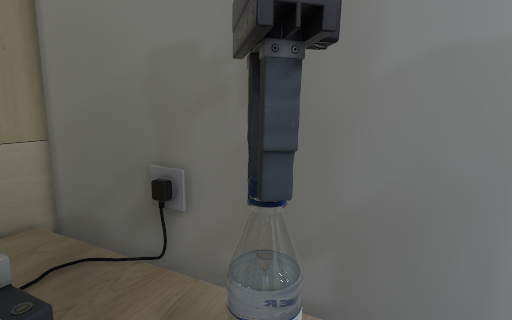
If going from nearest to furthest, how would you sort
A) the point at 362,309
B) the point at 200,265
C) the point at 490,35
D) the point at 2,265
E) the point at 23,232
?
the point at 490,35 < the point at 2,265 < the point at 362,309 < the point at 200,265 < the point at 23,232

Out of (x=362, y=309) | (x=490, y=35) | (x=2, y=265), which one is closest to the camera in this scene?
(x=490, y=35)

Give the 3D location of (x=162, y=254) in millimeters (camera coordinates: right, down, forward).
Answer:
(-182, 184, 564)

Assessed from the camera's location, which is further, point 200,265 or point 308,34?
point 200,265

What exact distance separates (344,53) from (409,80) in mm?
92

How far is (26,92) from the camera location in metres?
0.665

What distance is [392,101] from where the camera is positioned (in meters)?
0.383

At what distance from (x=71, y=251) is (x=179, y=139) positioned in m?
0.330

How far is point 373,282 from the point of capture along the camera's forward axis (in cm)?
43.0

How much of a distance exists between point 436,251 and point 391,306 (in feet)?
0.354

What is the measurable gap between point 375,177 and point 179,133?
348 millimetres

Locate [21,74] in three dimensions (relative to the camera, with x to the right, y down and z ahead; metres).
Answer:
(-0.529, -0.193, 0.653)

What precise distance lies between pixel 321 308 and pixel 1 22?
849 millimetres

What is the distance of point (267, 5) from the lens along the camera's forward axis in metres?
0.152

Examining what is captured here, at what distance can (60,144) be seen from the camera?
0.702m

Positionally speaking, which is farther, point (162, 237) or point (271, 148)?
point (162, 237)

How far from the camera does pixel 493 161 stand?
34.7cm

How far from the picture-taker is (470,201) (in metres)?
0.363

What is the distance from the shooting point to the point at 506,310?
364 millimetres

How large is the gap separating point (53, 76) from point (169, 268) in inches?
20.39

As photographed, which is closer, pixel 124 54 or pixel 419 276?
pixel 419 276

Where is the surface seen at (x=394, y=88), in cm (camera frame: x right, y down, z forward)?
(18.2, -9.4, 38.0)

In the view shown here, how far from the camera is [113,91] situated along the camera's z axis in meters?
0.600
